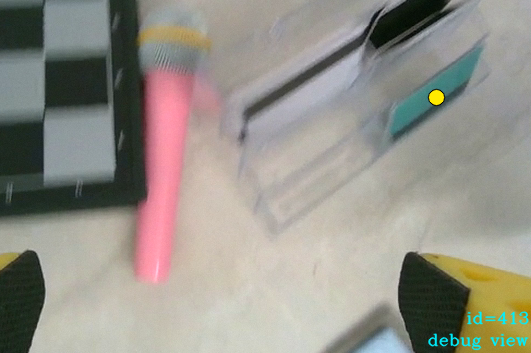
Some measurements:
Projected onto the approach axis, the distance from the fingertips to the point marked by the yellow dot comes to 21 cm.
